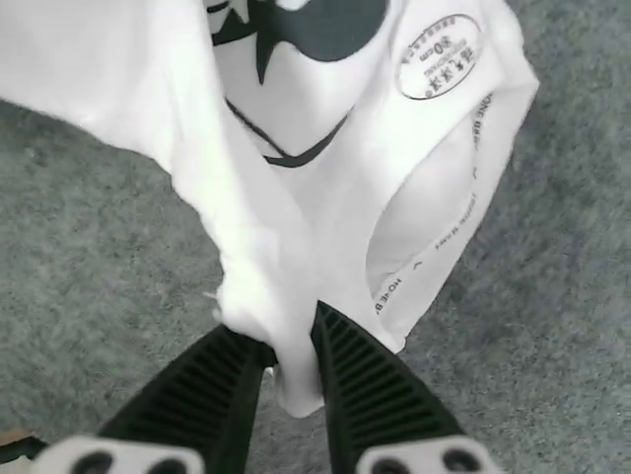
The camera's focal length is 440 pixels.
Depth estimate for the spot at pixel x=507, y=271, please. 21.6 centimeters
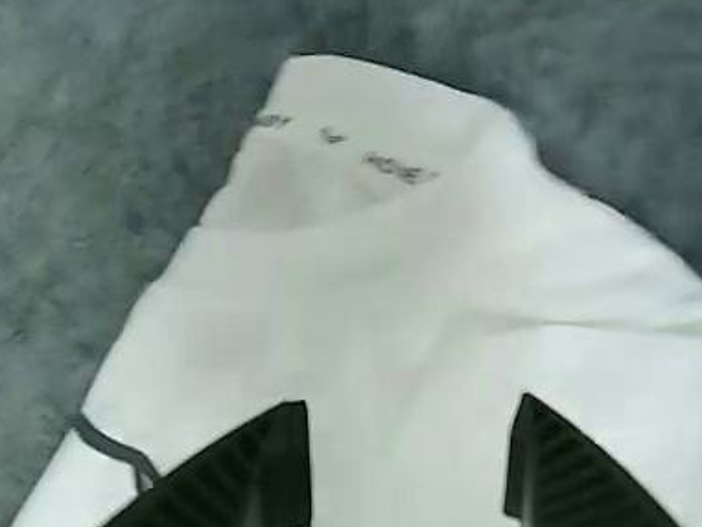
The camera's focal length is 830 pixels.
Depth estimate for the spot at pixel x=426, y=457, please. 20.3 centimeters
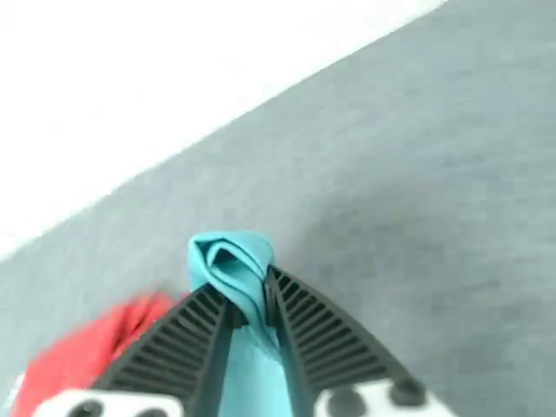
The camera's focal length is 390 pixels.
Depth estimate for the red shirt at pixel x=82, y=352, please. 31.3 centimeters
